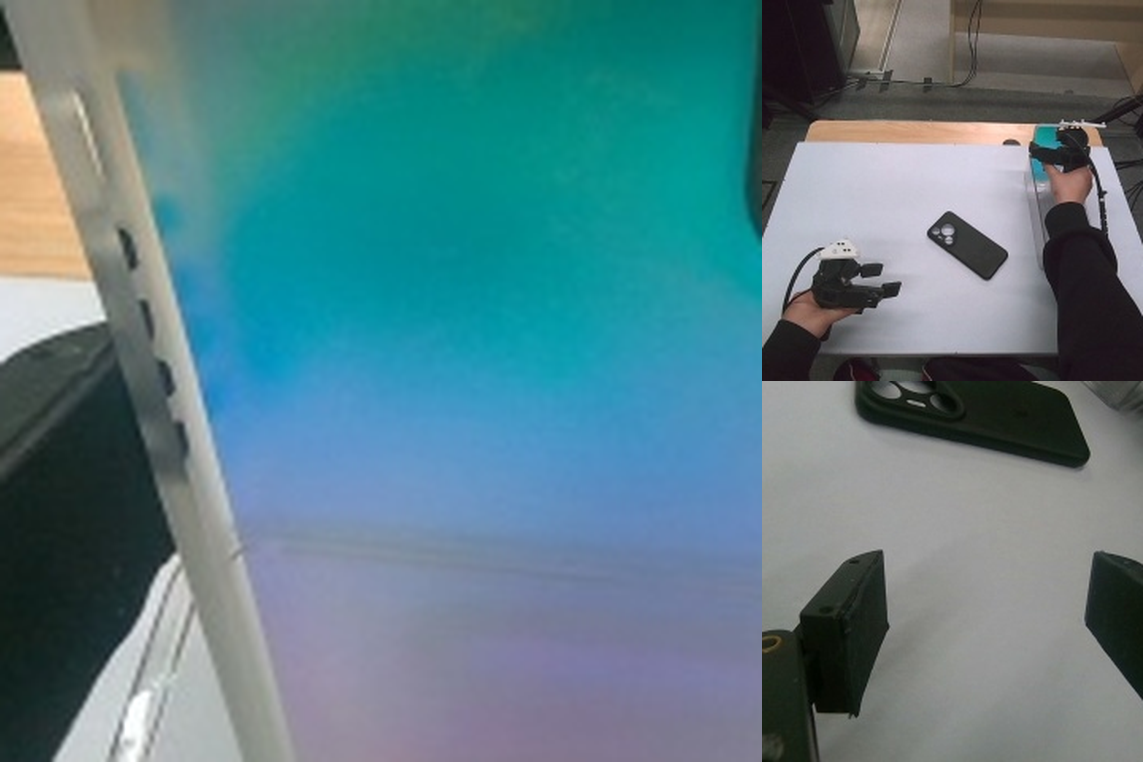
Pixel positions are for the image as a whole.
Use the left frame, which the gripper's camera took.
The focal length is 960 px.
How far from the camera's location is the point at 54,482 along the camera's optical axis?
0.255 ft

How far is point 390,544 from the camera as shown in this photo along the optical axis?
8.3cm

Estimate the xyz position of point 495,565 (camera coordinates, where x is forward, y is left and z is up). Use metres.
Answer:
(0.082, -0.010, -0.016)

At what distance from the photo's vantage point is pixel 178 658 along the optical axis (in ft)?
0.595

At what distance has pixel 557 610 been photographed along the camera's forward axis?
0.272 feet

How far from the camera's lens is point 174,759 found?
6.71 inches

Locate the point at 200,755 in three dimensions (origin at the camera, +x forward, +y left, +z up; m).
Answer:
(0.170, 0.031, -0.065)

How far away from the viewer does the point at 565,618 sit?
8.3 centimetres

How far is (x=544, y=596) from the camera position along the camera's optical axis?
0.082m

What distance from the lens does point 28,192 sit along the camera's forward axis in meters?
0.301

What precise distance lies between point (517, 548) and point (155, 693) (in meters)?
0.118
